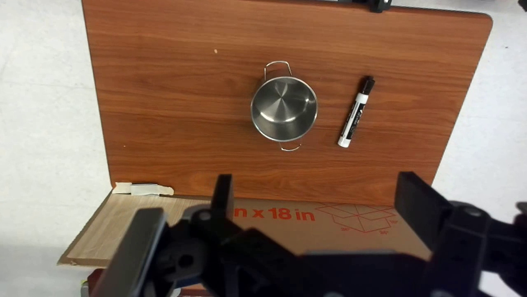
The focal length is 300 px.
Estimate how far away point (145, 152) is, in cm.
53.0
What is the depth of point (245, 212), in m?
0.556
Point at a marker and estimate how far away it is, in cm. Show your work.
Location: (352, 122)
Edge pixels: (342, 146), (371, 76)
Apparent size = sqrt((371 - 342)^2 + (146 - 76)^2) = 76 px
Actual size: about 12.3 cm
Depth = focal length * actual size / apparent size = 300 * 12.3 / 76 = 48.6 cm
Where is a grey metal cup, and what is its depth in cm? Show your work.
Location: (284, 104)
Edge pixels: (260, 87), (311, 126)
Apparent size = sqrt((311 - 260)^2 + (126 - 87)^2) = 64 px
Actual size: about 10.5 cm
Depth = focal length * actual size / apparent size = 300 * 10.5 / 64 = 49.2 cm
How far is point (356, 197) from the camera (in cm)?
57.5
